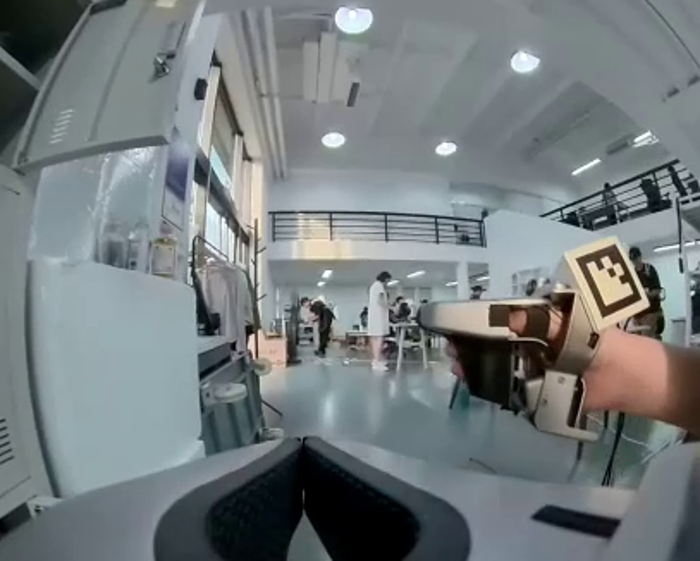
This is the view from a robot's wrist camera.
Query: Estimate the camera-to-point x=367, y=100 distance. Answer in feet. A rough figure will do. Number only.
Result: 15
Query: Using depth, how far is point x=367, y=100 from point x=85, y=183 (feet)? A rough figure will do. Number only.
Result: 17
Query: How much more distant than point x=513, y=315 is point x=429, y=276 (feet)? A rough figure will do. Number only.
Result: 19
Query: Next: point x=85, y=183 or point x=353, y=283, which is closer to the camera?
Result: point x=85, y=183
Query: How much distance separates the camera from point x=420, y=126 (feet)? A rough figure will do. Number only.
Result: 17
